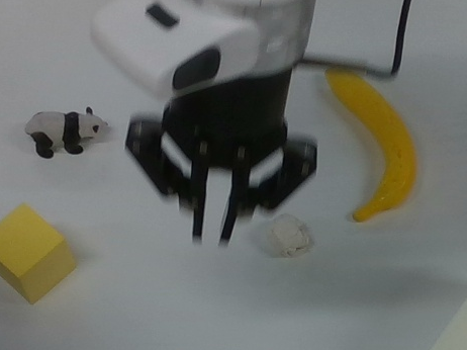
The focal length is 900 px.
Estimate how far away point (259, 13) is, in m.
0.486
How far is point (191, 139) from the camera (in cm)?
59.5
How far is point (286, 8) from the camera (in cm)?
49.0
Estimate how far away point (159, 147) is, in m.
0.610
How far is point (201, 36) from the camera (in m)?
0.479
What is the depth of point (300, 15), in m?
0.503
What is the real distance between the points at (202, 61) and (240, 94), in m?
0.051
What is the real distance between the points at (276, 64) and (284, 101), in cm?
5.0
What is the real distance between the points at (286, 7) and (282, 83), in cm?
6.3
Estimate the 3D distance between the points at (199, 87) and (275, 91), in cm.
4.6
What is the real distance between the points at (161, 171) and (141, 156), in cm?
1.8
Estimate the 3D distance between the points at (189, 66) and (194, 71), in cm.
0.7
